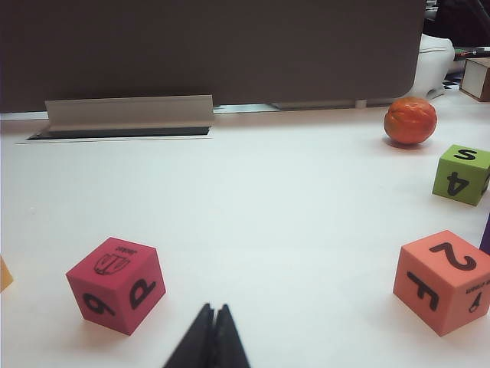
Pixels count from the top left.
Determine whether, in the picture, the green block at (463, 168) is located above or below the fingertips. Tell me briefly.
The green block at (463, 168) appears above the fingertips in the picture.
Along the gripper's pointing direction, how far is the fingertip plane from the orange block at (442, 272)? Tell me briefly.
The orange block at (442, 272) is 12.2 cm ahead.
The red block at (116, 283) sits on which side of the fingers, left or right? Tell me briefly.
From what I can see, left.
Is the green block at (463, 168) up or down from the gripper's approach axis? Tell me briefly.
It's down.
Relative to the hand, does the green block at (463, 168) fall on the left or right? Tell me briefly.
Easy: right.
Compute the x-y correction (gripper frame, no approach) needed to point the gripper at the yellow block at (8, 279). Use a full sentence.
Move the gripper 23.0 cm to the left and 17.6 cm down.
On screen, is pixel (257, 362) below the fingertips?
Yes.
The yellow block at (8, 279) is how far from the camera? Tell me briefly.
It's 33.9 cm away.
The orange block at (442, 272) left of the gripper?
No.
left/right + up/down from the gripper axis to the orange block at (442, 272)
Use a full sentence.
Move the gripper 14.6 cm to the right and 10.5 cm down.
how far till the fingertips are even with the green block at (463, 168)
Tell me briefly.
That'd be 29.4 cm.
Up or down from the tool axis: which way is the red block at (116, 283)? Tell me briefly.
The gripper should go down.
